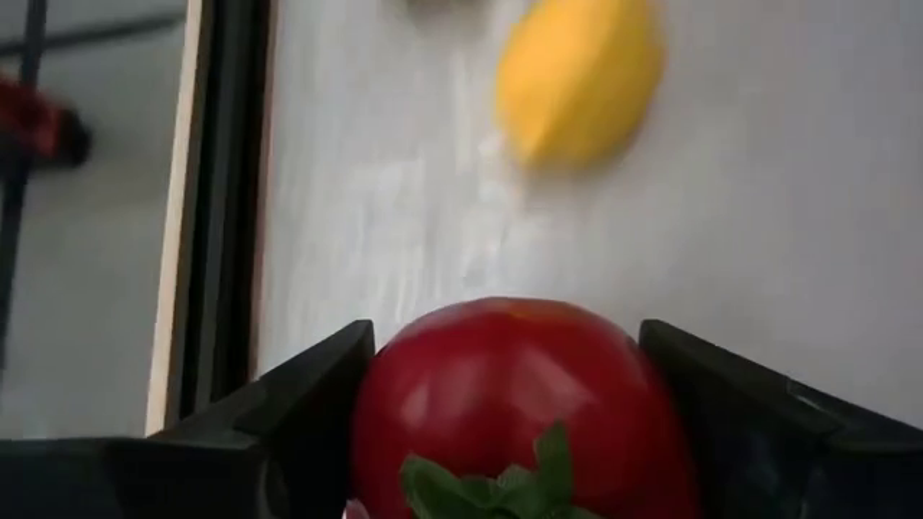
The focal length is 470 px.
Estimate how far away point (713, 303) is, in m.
0.16
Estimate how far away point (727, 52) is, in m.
0.17
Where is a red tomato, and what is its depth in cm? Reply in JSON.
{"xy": [505, 404], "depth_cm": 6.9}
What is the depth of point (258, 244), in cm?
19.3
